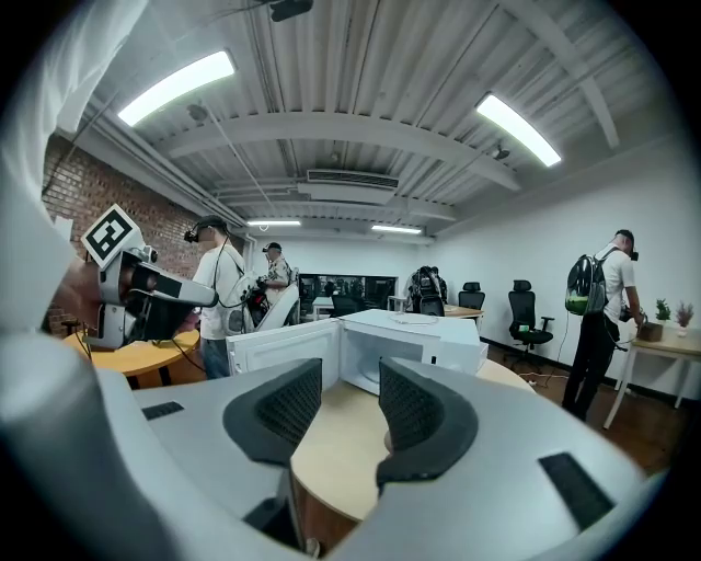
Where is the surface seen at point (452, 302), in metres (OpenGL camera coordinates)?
(2.412, -0.605, -3.432)

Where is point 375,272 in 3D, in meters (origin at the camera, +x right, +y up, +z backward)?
(0.745, 0.129, -4.605)

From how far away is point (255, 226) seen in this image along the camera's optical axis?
13.040 ft

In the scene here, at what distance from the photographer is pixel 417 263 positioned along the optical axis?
4698 millimetres

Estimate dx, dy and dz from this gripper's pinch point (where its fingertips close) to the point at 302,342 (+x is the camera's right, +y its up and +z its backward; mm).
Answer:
(-126, -137, -344)

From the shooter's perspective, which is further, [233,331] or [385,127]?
[385,127]

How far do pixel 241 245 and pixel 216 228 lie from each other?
14.327ft

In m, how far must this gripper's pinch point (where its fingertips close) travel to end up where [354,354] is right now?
0.596

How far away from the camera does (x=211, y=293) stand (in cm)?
18.3

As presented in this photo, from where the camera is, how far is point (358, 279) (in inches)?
179.69

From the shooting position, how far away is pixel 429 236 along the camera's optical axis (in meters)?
4.328

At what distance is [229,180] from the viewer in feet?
7.880

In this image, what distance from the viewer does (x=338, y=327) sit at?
1.845 ft

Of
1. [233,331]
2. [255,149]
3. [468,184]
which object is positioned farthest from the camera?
[468,184]

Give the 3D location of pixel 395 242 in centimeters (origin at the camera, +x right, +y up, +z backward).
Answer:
(138.0, 99.8, -466.7)

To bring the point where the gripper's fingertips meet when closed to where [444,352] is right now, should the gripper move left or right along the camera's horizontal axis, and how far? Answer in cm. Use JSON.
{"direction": "right", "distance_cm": 23.2}

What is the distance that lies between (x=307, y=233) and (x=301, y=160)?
2166mm

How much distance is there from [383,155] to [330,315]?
9.914 feet

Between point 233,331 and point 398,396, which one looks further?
point 233,331

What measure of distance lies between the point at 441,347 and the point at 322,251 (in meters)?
4.369

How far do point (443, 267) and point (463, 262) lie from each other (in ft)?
2.292

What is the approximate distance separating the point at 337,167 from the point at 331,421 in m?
2.963

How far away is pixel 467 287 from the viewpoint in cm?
264.5

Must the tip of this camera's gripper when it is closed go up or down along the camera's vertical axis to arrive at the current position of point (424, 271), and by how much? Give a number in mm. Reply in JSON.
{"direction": "up", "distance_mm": 132}

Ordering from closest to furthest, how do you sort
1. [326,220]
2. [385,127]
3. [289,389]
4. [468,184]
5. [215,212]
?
[289,389]
[385,127]
[468,184]
[215,212]
[326,220]

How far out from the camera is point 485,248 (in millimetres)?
2596

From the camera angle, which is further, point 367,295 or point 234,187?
point 367,295
